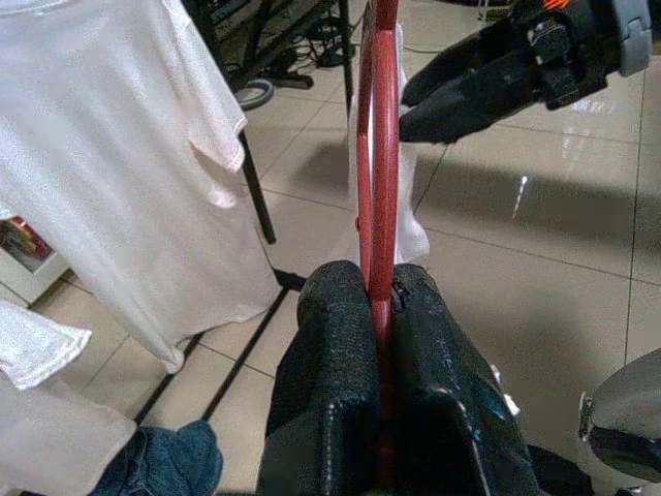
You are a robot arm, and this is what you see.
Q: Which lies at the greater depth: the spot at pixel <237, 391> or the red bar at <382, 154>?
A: The spot at pixel <237, 391>
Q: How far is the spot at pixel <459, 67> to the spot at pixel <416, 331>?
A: Roughly 234 mm
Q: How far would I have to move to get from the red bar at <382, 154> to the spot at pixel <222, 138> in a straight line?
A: Roughly 614 mm
